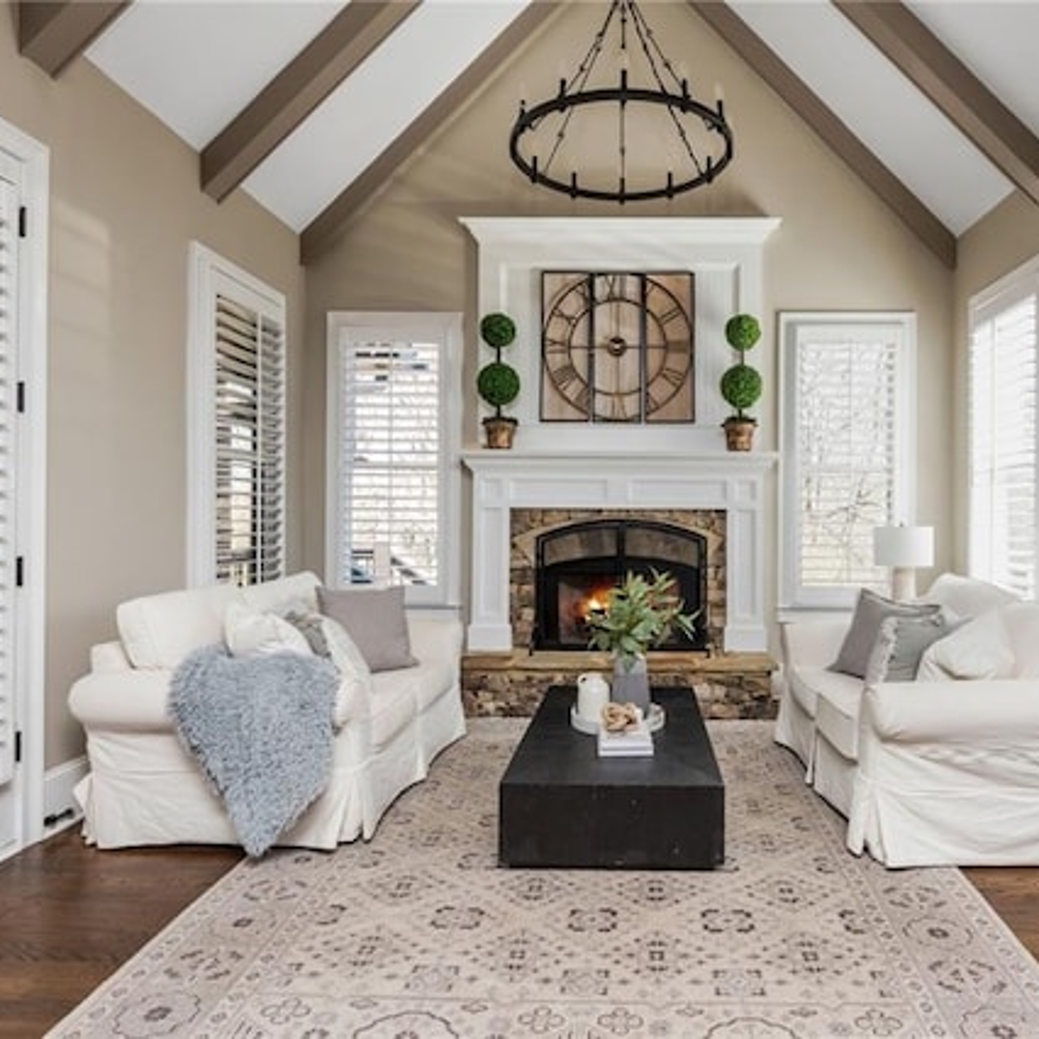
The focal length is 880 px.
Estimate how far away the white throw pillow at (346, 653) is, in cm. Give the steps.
Opposite edges: (321, 618), (368, 682)
Physical span ≈ 30.8 cm
Apparent span = sqrt((368 - 321)^2 + (682 - 618)^2) = 79 px
Depth = focal length * physical span / apparent span = 880 * 30.8 / 79 = 343.1 cm
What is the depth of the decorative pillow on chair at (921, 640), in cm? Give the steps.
Opposite edges: (892, 620), (966, 620)
Physical span ≈ 28.8 cm
Apparent span = 966 - 892 = 74 px
Depth = focal length * physical span / apparent span = 880 * 28.8 / 74 = 342.5 cm
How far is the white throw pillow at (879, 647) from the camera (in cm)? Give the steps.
Opposite edges: (890, 617), (873, 684)
Physical span ≈ 27.5 cm
Apparent span = sqrt((890 - 873)^2 + (684 - 617)^2) = 69 px
Depth = focal length * physical span / apparent span = 880 * 27.5 / 69 = 350.7 cm
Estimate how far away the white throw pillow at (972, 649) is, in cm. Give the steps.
Opposite edges: (920, 663), (1015, 663)
Physical span ≈ 34.4 cm
Apparent span = 1015 - 920 = 95 px
Depth = focal length * physical span / apparent span = 880 * 34.4 / 95 = 318.7 cm
